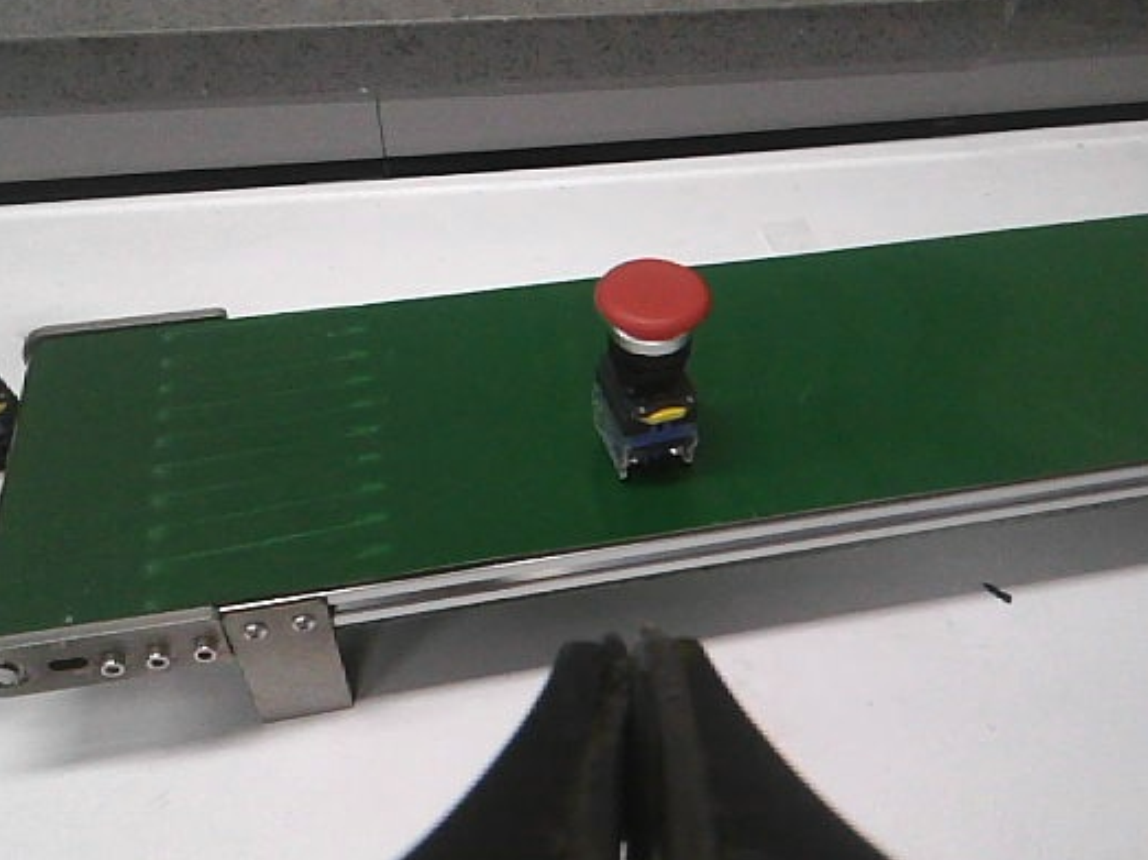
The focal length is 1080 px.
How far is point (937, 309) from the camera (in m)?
0.47
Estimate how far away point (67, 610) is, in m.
0.35
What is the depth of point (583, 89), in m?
0.63
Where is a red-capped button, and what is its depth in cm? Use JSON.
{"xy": [649, 298], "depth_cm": 35.6}
